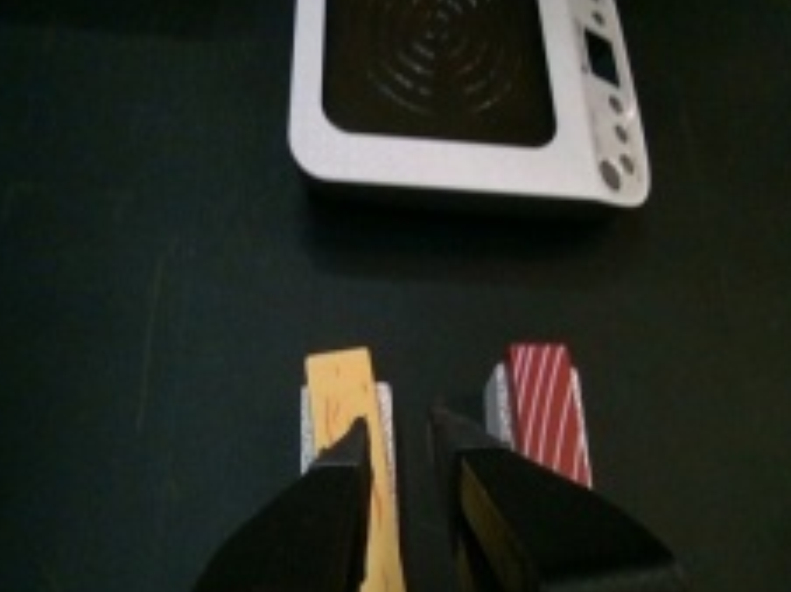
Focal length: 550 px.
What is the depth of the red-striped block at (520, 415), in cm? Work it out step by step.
True span ≈ 4.0 cm
Endpoints: (484, 415), (582, 415)
Apparent span = 582 − 484 = 98 px
Depth = focal length × true span / apparent span = 550 × 4.0 / 98 = 22.4 cm
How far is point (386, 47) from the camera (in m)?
0.267
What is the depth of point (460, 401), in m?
0.242
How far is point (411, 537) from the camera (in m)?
0.222
